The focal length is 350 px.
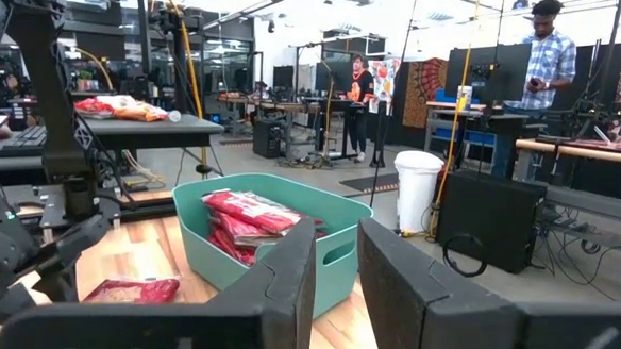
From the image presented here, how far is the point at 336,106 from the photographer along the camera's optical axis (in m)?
4.74

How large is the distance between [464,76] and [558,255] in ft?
5.04

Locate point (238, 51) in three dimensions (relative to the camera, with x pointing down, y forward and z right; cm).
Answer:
(-199.8, 554.8, -116.6)

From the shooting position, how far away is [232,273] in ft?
1.39

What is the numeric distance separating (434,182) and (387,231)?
8.932 ft

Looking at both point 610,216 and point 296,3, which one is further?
point 296,3

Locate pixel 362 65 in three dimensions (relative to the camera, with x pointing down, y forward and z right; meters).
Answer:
(-1.503, 4.725, 0.711)

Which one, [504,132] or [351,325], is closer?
[351,325]

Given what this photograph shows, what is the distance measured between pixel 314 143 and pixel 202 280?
4.75 m

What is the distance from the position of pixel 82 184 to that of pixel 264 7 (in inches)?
216.65

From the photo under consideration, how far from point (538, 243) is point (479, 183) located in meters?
0.80

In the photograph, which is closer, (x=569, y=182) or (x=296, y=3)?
(x=569, y=182)

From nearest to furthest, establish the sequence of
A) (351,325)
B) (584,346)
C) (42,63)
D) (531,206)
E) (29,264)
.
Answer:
(584,346)
(29,264)
(351,325)
(42,63)
(531,206)

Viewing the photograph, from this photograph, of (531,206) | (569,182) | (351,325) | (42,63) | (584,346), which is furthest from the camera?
(569,182)

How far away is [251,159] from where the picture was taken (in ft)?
16.17

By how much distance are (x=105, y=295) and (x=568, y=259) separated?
3029mm

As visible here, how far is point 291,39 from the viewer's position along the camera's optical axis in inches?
224.60

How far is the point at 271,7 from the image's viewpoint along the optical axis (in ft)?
18.16

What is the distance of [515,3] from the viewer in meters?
4.68

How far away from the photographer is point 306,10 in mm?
5553

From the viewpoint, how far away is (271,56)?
5734 millimetres

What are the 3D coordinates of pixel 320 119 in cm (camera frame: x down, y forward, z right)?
(-77.5, 486.1, 14.3)

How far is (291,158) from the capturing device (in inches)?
192.29
